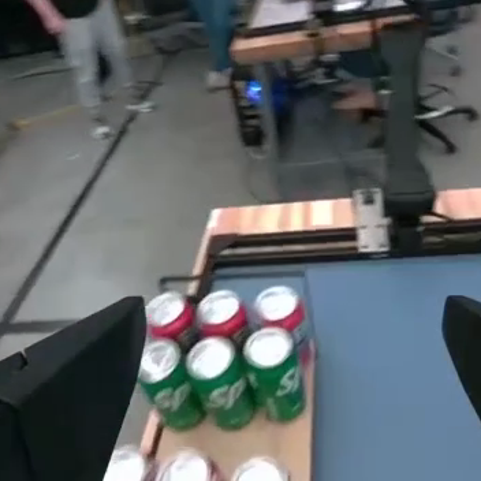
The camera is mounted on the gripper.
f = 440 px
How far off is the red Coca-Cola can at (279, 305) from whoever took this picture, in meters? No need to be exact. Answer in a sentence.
Seen from the camera, the red Coca-Cola can at (279, 305) lies at a depth of 0.55 meters.
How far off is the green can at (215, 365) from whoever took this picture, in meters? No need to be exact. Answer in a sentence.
Seen from the camera, the green can at (215, 365) lies at a depth of 0.50 meters.
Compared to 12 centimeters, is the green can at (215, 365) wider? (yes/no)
No.
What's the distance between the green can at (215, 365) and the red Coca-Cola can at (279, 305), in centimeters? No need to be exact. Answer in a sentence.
The 3D distance between the green can at (215, 365) and the red Coca-Cola can at (279, 305) comes to 11 centimeters.
